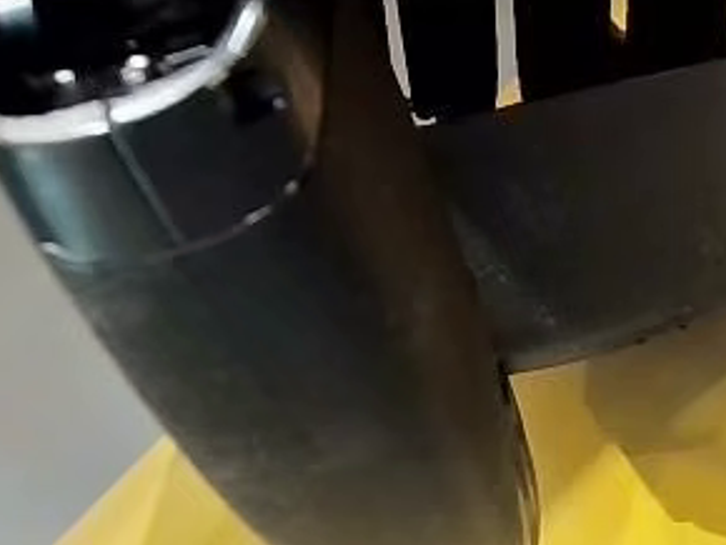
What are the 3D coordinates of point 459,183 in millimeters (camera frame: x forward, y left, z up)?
(72, -9, 9)

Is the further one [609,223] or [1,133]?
[609,223]

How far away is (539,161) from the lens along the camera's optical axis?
0.235 ft

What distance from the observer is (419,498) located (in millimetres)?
69

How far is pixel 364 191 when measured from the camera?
2.20 inches

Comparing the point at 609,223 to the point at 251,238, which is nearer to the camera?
the point at 251,238

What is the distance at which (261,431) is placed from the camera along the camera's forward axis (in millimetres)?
64

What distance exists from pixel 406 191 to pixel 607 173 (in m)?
0.03

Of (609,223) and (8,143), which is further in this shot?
(609,223)

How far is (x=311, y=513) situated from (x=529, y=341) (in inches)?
1.04

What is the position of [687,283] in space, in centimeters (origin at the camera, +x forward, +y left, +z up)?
(7.7, -3.5, -0.1)

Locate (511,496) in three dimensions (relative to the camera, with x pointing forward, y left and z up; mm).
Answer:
(75, -15, -22)

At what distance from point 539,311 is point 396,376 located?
2.0 centimetres

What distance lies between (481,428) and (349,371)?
16 mm

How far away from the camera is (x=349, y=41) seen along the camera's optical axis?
56 millimetres

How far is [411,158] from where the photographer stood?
0.06 metres

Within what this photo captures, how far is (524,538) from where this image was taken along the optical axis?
0.260 feet

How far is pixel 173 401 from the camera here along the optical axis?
2.53 inches

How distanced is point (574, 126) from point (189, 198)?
0.04 m

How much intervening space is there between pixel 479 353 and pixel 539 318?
0.01 meters

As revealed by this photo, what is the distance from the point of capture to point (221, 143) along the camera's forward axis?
0.05 meters
